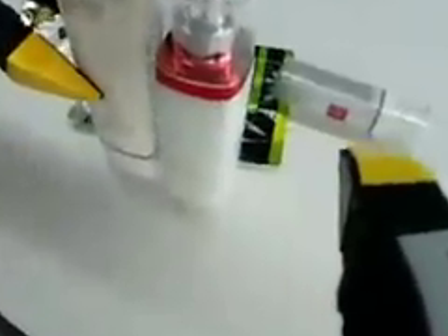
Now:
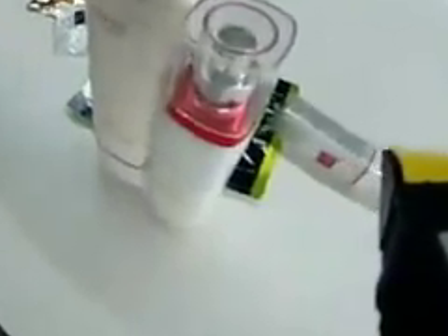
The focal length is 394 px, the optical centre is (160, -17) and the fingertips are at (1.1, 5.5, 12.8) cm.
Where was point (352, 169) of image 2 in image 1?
[365, 117]
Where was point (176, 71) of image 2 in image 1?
[159, 40]
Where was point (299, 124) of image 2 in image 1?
[301, 84]
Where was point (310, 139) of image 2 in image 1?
[316, 96]
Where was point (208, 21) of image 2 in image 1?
out of view
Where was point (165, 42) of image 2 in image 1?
[140, 11]
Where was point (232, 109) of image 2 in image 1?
[219, 59]
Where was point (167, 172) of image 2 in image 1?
[174, 149]
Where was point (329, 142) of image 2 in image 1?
[336, 95]
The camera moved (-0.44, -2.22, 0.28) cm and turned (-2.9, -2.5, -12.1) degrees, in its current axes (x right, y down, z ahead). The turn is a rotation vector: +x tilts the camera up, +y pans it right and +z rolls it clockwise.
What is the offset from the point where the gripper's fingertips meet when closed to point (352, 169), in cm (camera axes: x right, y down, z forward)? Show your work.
Match in image 1: (365, 117)
Lens distortion: too large to triangulate
Estimated depth: about 23.5 cm
Right of the camera: about 13.8 cm
Down from the camera: about 13.4 cm
From the fingertips = (right, down, depth) - fingertips = (13.8, 13.4, 23.5) - (1.1, 5.5, 12.8) = (12.7, 7.9, 10.7) cm
Is that point where the fingertips would close? no
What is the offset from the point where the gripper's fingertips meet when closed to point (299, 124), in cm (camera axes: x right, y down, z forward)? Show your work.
Match in image 1: (301, 84)
Lens distortion: too large to triangulate
Estimated depth: about 26.3 cm
Right of the camera: about 10.2 cm
Down from the camera: about 10.3 cm
From the fingertips = (right, down, depth) - fingertips = (10.2, 10.3, 26.3) - (1.1, 5.5, 12.8) = (9.1, 4.8, 13.5) cm
Is that point where the fingertips would close? no
